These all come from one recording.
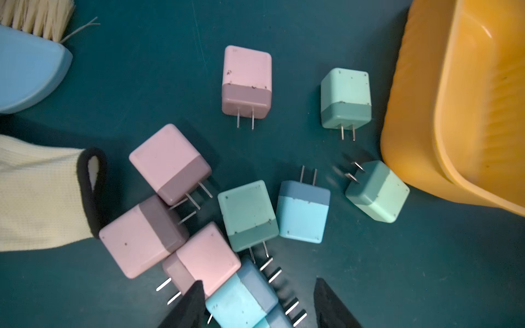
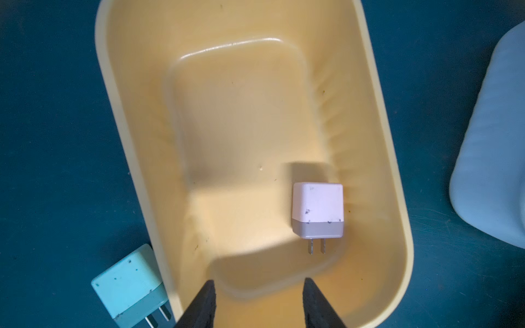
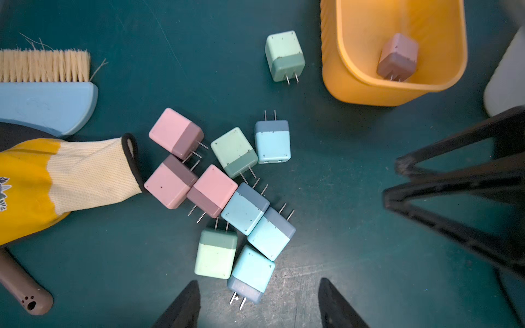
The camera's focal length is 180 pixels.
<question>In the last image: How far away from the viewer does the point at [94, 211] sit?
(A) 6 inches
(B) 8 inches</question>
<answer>B</answer>
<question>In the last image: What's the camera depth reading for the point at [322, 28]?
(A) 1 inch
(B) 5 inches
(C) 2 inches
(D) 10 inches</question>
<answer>D</answer>
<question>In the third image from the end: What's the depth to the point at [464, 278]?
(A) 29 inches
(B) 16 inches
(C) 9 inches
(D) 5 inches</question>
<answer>C</answer>
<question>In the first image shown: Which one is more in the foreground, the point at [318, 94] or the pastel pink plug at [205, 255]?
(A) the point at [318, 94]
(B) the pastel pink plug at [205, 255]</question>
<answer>B</answer>
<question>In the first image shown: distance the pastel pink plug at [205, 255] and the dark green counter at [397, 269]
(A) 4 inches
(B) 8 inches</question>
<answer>B</answer>
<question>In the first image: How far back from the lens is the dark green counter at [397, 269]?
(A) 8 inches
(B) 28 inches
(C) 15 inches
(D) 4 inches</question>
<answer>A</answer>
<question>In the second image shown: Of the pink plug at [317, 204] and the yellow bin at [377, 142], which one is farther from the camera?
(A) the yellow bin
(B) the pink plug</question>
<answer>B</answer>
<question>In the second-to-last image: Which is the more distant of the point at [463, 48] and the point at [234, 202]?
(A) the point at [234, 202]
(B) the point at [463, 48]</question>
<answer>B</answer>
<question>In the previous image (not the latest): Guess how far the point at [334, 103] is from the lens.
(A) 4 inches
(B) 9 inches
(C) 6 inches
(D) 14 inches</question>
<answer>C</answer>
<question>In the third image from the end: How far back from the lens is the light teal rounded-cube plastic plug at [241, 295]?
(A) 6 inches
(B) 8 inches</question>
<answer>A</answer>
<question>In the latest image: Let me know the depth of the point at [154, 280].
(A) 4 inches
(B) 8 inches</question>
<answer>B</answer>
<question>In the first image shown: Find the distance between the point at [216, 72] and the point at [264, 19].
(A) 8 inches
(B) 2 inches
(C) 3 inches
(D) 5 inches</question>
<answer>C</answer>
